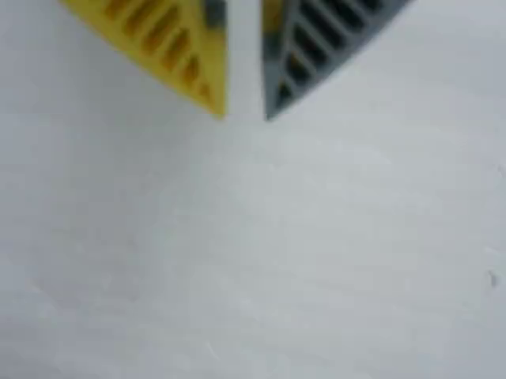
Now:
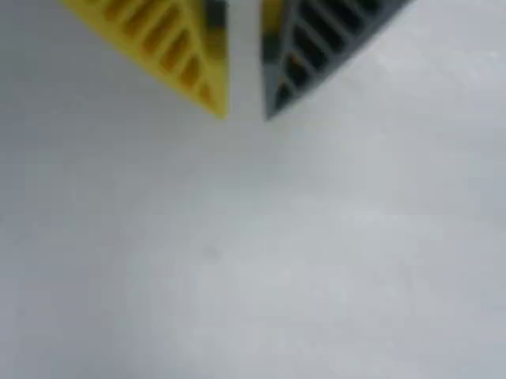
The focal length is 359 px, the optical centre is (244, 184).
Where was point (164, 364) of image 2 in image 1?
out of view
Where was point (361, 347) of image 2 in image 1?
out of view
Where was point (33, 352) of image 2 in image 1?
out of view
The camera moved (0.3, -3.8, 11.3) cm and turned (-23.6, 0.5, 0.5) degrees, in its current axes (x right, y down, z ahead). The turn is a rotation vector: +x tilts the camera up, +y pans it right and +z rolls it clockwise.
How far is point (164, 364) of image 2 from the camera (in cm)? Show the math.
Same point in image 1: out of view, so can't triangulate
Depth by eye ≈ 14.7 cm
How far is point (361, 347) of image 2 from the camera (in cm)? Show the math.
Same point in image 1: out of view, so can't triangulate
Depth by eye ≈ 14.7 cm
